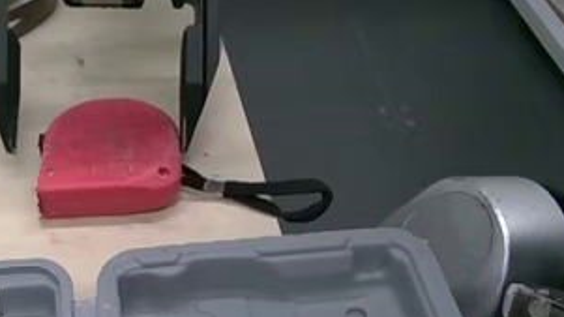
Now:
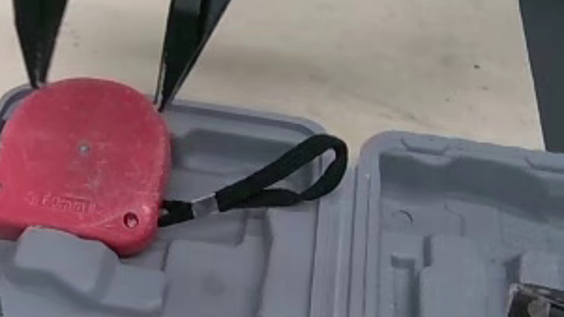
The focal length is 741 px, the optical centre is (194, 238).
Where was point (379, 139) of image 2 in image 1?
[113, 264]
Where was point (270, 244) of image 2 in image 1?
out of view
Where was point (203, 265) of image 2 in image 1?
out of view
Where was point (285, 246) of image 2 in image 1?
out of view
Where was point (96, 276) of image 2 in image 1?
out of view
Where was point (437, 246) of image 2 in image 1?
out of view
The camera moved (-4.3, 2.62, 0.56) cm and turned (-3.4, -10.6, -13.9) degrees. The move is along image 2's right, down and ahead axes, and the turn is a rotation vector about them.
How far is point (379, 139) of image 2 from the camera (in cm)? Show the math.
Match in image 1: (113, 264)
Lens distortion: small
Without the rotation = (113, 264) rotated by (3.4, 10.6, 13.9) degrees = (251, 217)
Shift in x = 251 - 379 = -128 px
Pixels from centre = 251 - 194 = 57 px
Depth = (focal length * move right - pixels from centre * move ahead) / shift = (741 * (-4.3) - 57 * 0.56) / (-128) = (-3186.3 - 31.92) / (-128) = -3218.22 / (-128) = 25.1 cm
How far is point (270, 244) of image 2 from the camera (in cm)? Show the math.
Match in image 1: out of view, so can't triangulate
Depth by eye ≈ 23.0 cm
